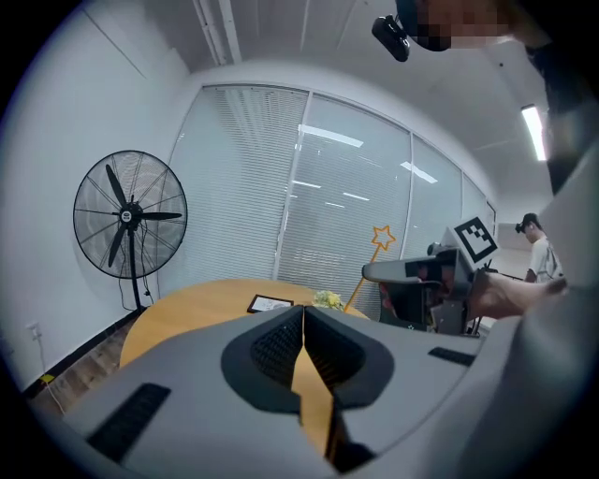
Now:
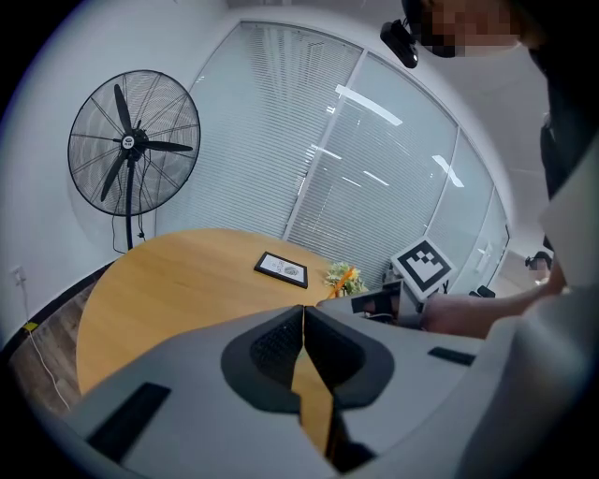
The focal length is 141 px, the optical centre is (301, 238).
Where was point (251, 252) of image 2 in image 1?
[244, 296]
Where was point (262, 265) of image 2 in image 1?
[253, 307]
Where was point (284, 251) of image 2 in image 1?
[272, 290]
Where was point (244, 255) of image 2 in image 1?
[238, 301]
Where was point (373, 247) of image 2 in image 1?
[358, 267]
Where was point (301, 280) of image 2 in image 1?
hidden
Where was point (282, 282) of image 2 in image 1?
hidden
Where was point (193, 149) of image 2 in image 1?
[182, 215]
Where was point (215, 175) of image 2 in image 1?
[205, 233]
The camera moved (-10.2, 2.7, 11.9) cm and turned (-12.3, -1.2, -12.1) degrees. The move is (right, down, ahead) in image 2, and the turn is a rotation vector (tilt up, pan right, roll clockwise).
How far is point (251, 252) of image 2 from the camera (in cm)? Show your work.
In image 1: (244, 296)
Lens distortion: small
Corrected for the turn = (244, 296) rotated by (12.3, 1.2, 12.1) degrees = (243, 251)
Disparity in x = 243 - 251 = -8 px, too small to triangulate
Estimated depth ≈ 59.0 cm
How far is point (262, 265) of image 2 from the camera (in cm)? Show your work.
In image 1: (253, 307)
Lens distortion: too large to triangulate
Estimated depth ≈ 51.2 cm
